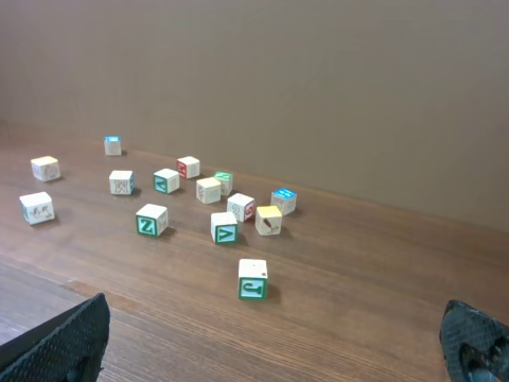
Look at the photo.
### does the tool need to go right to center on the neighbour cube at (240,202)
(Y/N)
N

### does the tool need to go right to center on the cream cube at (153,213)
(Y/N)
N

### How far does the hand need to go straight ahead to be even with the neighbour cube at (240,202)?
377 millimeters

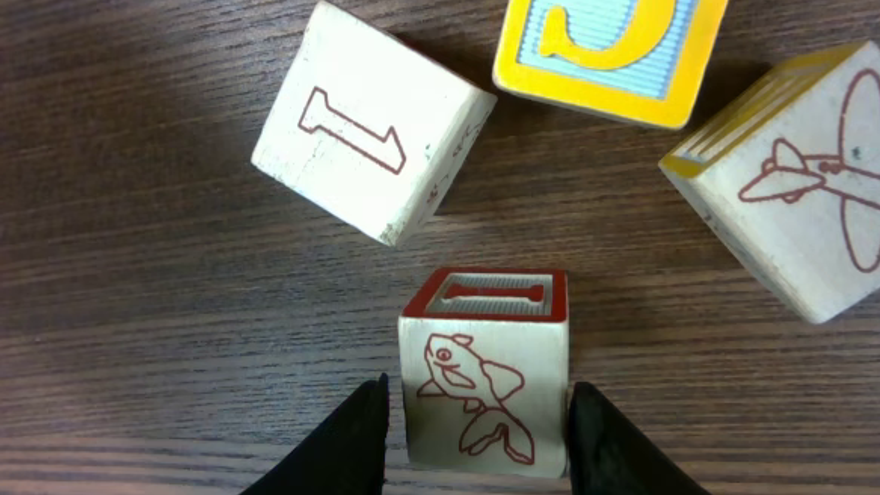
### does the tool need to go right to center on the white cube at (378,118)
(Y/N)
N

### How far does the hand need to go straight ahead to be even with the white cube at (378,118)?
5 millimeters

